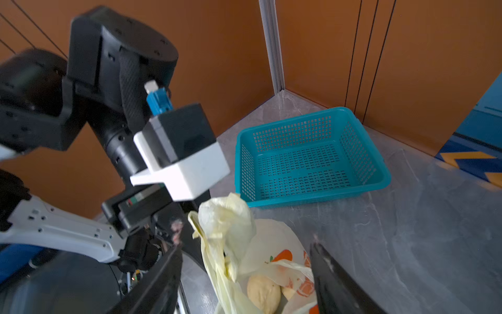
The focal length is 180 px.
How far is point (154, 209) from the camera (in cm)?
14.8
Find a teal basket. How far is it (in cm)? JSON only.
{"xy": [290, 121], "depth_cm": 56.7}
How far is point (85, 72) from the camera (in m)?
0.15
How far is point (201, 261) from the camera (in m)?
0.17
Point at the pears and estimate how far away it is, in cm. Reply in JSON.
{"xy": [263, 293], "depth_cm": 34.6}
